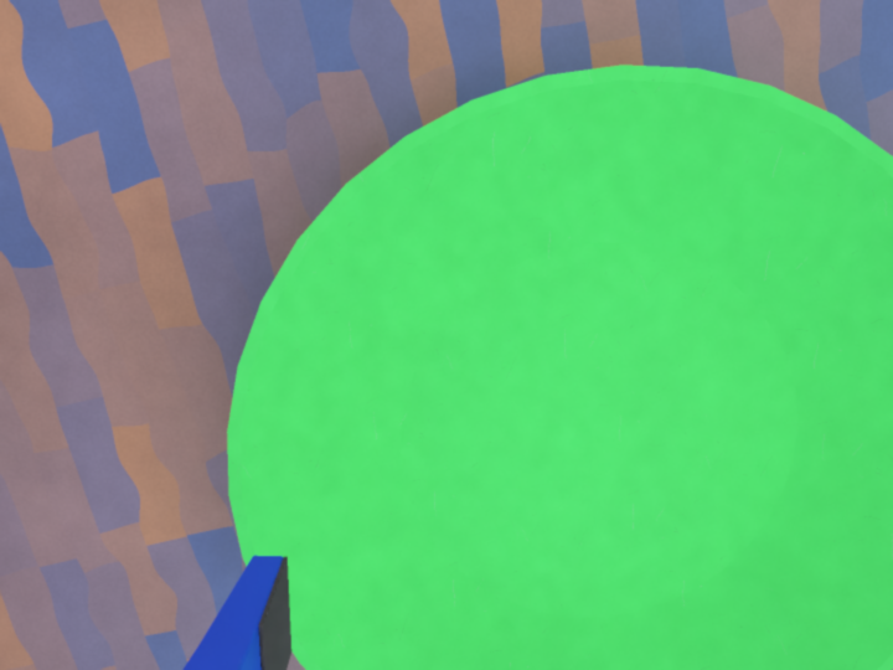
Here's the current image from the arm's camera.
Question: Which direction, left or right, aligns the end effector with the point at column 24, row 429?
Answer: left

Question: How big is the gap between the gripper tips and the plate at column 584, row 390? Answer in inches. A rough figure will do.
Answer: around 3 in

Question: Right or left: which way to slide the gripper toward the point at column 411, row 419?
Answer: left

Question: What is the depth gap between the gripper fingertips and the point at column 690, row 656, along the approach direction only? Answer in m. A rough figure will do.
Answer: around 0.08 m

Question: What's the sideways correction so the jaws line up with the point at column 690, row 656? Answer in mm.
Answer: right by 40 mm

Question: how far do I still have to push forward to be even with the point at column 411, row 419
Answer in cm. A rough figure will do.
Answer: around 9 cm

